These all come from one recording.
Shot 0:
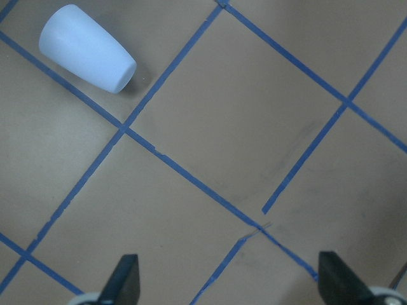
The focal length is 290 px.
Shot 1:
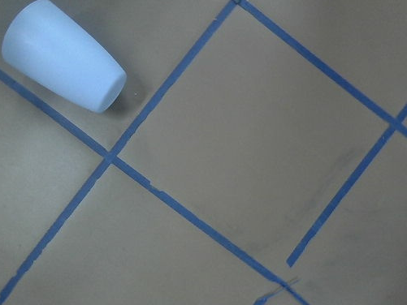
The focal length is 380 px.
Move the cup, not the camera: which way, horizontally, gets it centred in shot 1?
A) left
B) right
B
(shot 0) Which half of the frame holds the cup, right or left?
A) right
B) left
B
